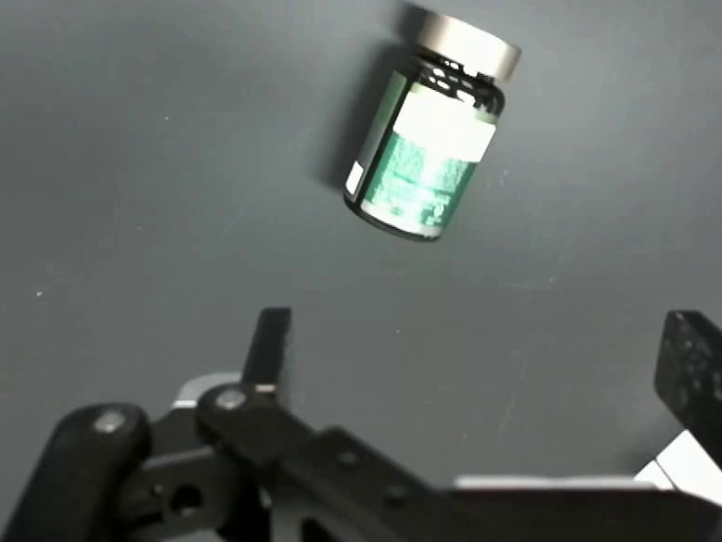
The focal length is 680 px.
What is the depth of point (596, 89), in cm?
42.5
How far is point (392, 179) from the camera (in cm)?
36.5
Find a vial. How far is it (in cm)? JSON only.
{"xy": [429, 135], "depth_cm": 35.7}
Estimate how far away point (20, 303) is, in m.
0.427
